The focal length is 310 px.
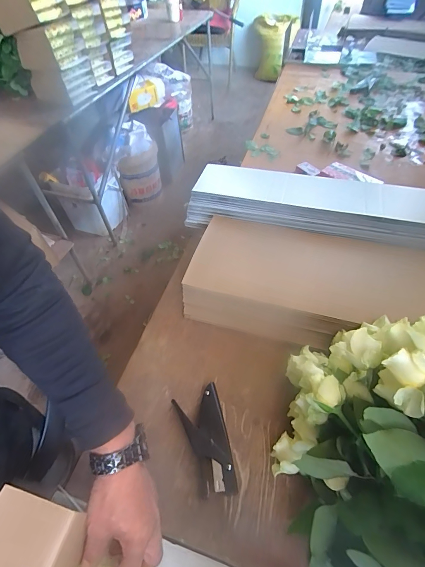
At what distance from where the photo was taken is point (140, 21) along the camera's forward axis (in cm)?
187.6

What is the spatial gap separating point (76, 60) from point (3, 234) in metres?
1.25

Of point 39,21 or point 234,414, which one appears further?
point 39,21

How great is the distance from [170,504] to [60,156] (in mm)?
1665

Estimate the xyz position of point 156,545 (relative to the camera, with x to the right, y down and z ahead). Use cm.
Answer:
(-6.3, 29.5, 34.8)

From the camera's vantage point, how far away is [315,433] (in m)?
0.42

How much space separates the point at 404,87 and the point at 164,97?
1415mm

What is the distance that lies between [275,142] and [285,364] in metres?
0.83

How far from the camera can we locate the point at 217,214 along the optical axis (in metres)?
0.74

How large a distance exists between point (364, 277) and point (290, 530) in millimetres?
408

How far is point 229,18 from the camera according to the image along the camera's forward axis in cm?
207.4

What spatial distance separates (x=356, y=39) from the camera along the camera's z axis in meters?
1.78

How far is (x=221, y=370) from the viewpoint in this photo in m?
0.54

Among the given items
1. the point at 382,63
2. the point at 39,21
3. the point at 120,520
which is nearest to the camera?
the point at 120,520

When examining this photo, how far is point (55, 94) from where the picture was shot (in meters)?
1.20

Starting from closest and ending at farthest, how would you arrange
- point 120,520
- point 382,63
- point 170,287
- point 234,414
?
point 120,520 → point 234,414 → point 170,287 → point 382,63

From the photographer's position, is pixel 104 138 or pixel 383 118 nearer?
pixel 383 118

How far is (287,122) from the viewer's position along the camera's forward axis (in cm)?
117.6

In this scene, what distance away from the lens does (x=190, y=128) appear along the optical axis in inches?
94.89

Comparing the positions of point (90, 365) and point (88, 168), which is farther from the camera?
point (88, 168)

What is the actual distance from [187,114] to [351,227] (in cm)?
209.3

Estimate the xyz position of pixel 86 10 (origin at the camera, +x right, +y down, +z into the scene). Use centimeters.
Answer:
(-47.9, -103.7, 117.6)

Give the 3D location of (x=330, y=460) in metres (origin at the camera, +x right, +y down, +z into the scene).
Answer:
(0.138, 0.207, 0.360)
